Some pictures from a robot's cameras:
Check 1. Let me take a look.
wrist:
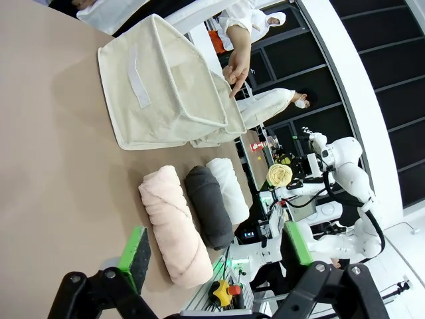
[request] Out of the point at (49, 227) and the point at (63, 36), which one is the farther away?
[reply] the point at (63, 36)
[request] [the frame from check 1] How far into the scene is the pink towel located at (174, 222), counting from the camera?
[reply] about 0.379 metres
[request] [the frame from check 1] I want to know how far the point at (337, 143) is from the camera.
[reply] about 0.778 metres
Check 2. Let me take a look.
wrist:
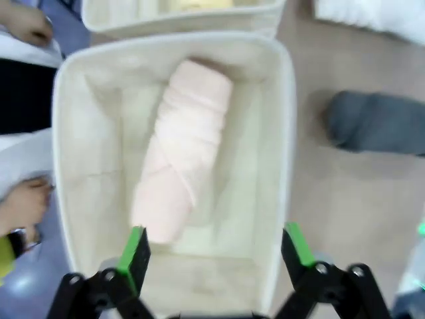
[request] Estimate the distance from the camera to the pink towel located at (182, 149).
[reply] about 0.264 metres
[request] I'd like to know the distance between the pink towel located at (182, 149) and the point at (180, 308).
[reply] about 0.181 metres
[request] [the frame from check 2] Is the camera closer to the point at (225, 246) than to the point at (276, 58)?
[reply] no
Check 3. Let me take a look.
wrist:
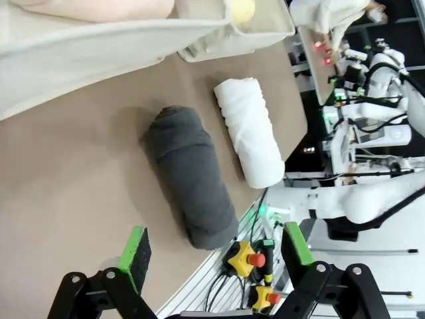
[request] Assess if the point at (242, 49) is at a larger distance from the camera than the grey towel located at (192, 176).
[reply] yes
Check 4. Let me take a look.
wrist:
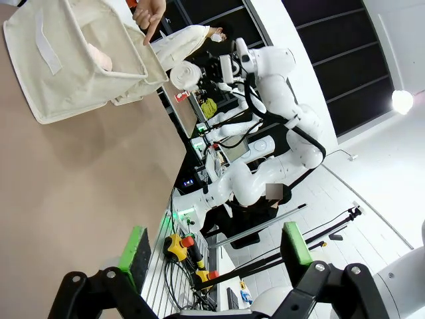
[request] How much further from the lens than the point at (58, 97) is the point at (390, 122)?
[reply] about 3.762 metres
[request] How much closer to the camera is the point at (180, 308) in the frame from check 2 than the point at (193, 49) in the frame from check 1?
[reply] 0.338 metres
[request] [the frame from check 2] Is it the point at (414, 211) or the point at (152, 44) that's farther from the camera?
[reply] the point at (414, 211)
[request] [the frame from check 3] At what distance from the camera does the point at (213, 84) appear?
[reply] about 0.435 metres
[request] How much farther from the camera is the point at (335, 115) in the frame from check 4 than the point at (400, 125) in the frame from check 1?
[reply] 0.881 metres
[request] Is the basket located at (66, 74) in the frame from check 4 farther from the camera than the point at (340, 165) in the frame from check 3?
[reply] no
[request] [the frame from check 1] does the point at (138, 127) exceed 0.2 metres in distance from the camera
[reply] yes
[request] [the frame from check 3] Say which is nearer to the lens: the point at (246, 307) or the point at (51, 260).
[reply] the point at (51, 260)
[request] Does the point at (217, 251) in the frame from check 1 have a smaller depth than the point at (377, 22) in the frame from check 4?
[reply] yes
